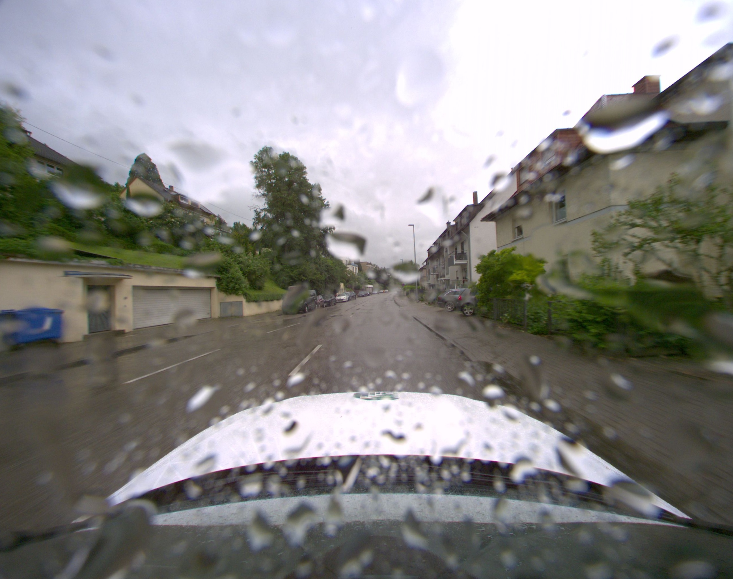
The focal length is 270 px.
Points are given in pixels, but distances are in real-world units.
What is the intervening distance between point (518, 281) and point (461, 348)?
14.6 feet

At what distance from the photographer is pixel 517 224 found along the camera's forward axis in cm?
1678

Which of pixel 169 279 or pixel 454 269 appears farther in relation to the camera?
pixel 454 269

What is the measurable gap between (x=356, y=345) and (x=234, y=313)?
15.4 m

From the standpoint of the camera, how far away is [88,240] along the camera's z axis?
77.9 ft

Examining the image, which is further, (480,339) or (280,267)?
(280,267)

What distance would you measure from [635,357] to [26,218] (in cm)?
1994

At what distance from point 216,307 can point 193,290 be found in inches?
89.1

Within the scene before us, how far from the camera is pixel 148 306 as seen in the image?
14.5m

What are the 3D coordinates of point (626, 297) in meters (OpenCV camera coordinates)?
(5.16, 0.20, 5.56)

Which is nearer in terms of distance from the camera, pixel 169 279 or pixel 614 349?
pixel 614 349

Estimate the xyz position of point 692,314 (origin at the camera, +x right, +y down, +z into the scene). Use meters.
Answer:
(6.67, 0.54, 5.70)

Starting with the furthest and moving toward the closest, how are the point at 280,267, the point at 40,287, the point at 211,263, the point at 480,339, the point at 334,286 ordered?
the point at 334,286
the point at 280,267
the point at 211,263
the point at 40,287
the point at 480,339

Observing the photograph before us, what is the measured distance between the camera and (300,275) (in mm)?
33825

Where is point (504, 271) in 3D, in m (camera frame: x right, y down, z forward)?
(4.98, -0.62, 10.33)

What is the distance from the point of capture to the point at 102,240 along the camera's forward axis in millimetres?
24877

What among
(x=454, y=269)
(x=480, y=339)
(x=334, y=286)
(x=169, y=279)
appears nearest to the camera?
(x=480, y=339)

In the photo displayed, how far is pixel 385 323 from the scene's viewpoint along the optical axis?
13821 millimetres

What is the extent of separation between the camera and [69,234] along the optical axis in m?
22.4

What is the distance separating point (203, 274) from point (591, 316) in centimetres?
2040

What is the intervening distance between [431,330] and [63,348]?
45.1 feet

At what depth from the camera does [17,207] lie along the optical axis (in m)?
10.7

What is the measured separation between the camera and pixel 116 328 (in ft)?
40.7
